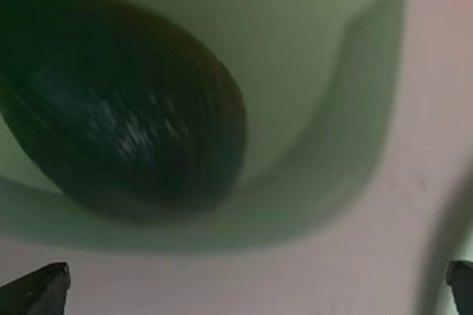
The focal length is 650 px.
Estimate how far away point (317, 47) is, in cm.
24.7
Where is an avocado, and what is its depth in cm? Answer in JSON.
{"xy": [119, 104], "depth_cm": 17.9}
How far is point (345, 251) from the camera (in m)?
0.255
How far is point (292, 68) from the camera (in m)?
0.244
